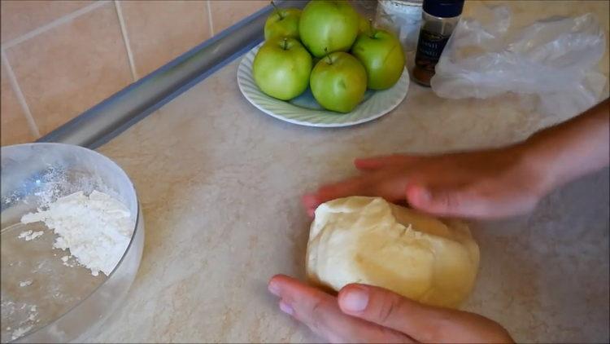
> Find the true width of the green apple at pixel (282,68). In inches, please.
2.8 inches
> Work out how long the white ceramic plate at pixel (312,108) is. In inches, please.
7.2 inches
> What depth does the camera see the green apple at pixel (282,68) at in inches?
35.8 inches
